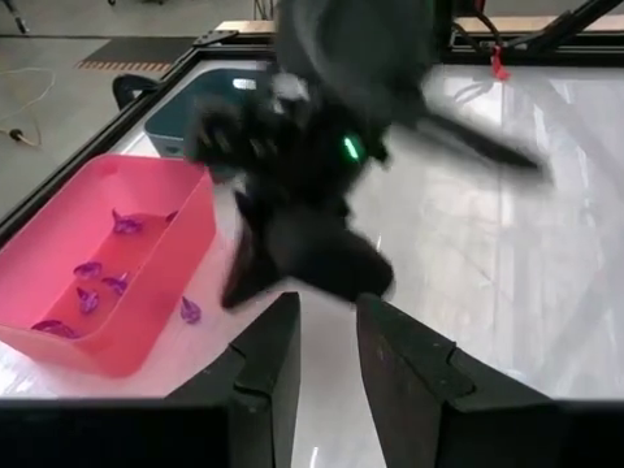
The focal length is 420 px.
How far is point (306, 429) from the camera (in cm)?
26.0
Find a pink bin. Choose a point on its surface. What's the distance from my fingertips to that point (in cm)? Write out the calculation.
Where the fingertips would meet: at (330, 311), depth ~ 11.0 cm
Pink bin: at (20, 293), depth ~ 32.8 cm
Ahead = object depth - fingertip depth = 32.8 - 11.0 = 21.8 cm
Right of the fingertips ~ -22.3 cm
Down from the fingertips ~ 2.4 cm
Total distance = sqrt(ahead**2 + right**2 + down**2) = sqrt(21.8**2 + (-22.3)**2 + 2.4**2) = 31.3 cm
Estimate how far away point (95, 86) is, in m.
2.765
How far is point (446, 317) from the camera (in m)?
0.303
